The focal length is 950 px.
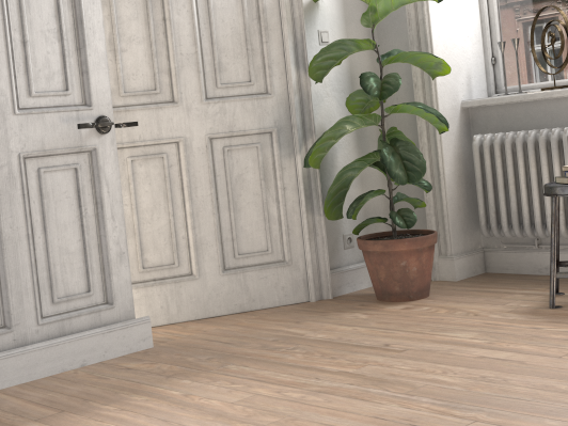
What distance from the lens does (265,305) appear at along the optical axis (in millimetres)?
4788

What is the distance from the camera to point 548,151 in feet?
15.7

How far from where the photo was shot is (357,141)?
5.13m

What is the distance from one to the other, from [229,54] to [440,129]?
1097 millimetres

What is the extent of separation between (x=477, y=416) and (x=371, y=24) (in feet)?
7.85

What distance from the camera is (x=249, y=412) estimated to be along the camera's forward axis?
304 centimetres

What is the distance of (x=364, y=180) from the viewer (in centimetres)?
517

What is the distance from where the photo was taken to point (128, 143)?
4.49 m

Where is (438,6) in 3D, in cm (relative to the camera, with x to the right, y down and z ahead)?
(81, -109, 505)

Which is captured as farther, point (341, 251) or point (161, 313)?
point (341, 251)

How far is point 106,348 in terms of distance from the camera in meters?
3.96

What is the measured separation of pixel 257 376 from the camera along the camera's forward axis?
348 centimetres

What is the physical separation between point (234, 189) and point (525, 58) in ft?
5.84

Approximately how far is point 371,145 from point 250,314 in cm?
120

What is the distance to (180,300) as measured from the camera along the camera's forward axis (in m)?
4.62

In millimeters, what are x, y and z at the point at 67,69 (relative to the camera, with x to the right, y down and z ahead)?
(-907, -600, 3898)

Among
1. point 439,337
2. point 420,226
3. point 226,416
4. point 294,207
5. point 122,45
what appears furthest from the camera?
point 420,226

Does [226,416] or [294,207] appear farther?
[294,207]

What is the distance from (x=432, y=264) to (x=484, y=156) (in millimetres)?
676

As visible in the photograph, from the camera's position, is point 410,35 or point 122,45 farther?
point 410,35

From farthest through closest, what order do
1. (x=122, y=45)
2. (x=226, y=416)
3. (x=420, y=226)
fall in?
(x=420, y=226) > (x=122, y=45) > (x=226, y=416)

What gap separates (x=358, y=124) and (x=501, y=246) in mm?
1142

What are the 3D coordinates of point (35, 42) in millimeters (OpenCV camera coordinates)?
(-1019, -702, 3802)
